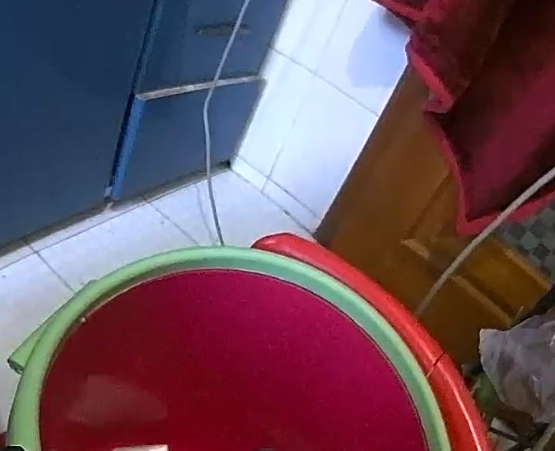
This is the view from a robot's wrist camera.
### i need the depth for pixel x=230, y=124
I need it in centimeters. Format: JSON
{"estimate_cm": 115.6}

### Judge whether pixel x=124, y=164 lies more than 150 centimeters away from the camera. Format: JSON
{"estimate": false}

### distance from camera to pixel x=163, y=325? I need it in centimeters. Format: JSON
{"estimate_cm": 30.1}

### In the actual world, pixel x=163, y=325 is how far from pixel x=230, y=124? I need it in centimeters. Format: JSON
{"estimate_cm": 90.4}

